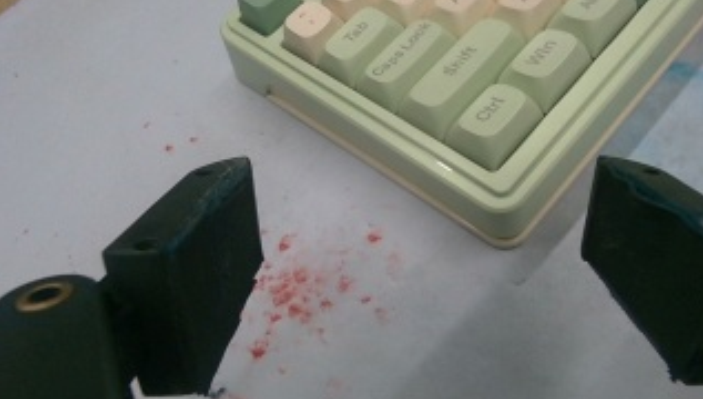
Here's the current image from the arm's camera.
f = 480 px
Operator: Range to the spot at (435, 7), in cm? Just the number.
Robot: 15.5
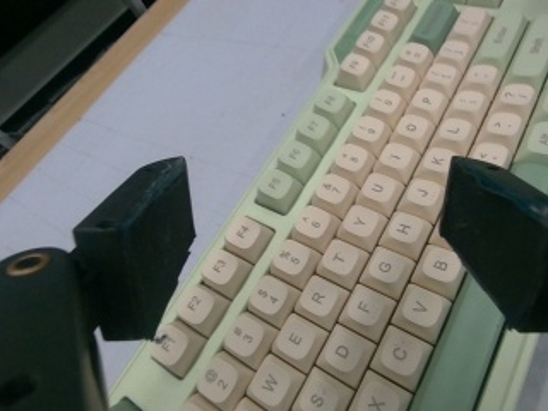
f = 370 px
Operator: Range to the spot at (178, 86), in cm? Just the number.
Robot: 32.6
